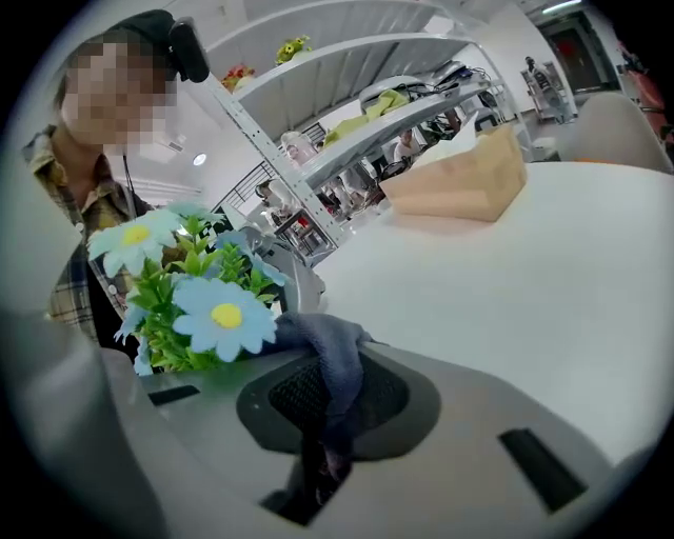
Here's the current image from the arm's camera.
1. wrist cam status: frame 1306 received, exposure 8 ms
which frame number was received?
Frame 1306 was received.
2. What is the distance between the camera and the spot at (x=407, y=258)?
about 205 millimeters
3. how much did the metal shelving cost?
Can't tell from a photo.
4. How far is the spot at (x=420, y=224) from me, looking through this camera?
about 245 millimeters
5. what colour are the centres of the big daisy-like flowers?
Yellow
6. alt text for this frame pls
Fisheye view of a white table with artificial flowers, a dark cloth and a tan box, with metal shelving and a person in a plaid shirt behind.
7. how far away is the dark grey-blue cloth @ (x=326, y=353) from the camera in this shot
about 81 millimeters
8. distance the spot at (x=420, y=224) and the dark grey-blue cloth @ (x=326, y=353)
about 243 millimeters
